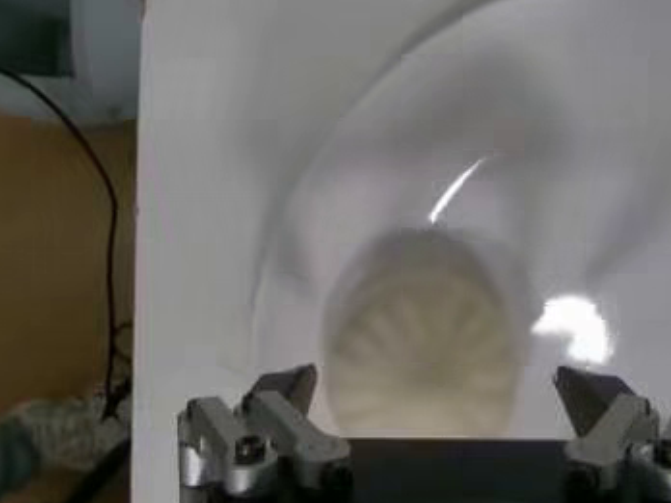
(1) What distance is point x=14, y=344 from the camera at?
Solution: It's about 112.5 centimetres away.
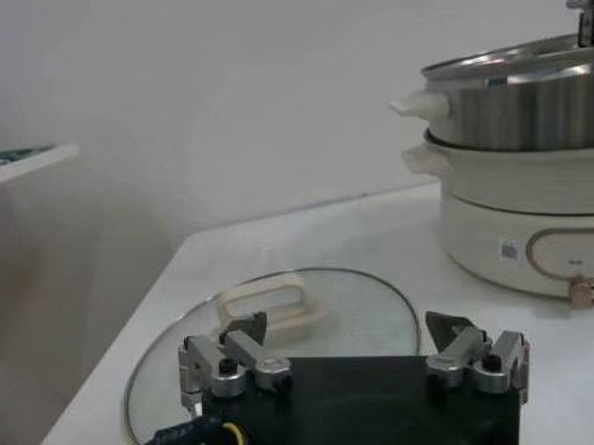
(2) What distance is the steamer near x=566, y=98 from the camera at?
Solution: It's about 28.3 centimetres away.
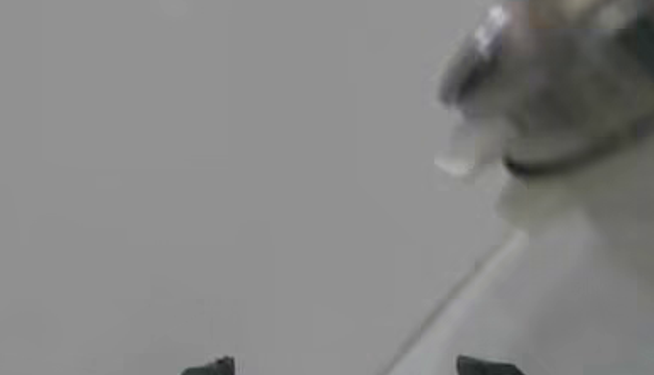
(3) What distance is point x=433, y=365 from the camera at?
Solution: It's about 62.0 centimetres away.
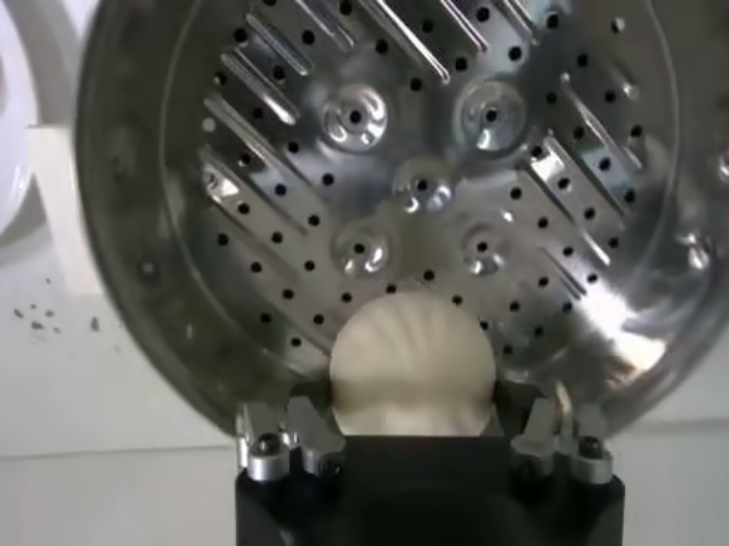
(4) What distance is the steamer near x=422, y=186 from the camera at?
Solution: It's about 27.1 centimetres away.
